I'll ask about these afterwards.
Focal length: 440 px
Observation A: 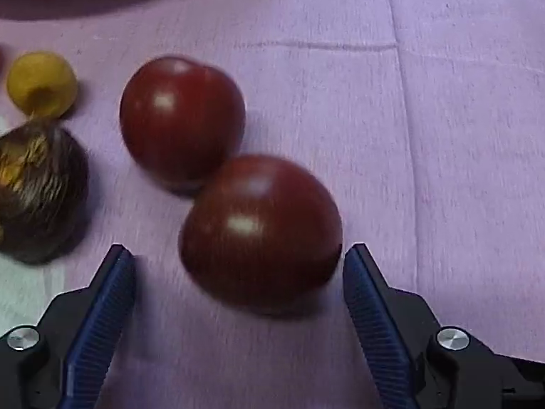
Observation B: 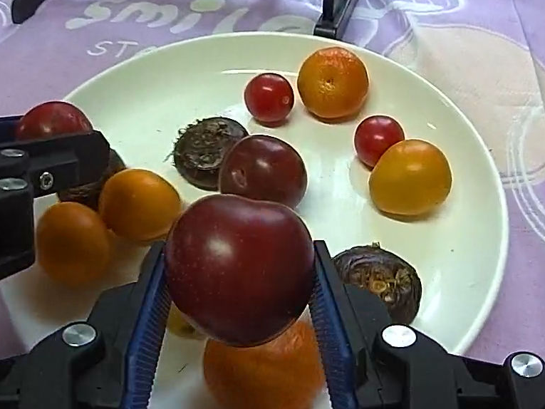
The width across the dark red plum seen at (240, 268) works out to four centimetres.
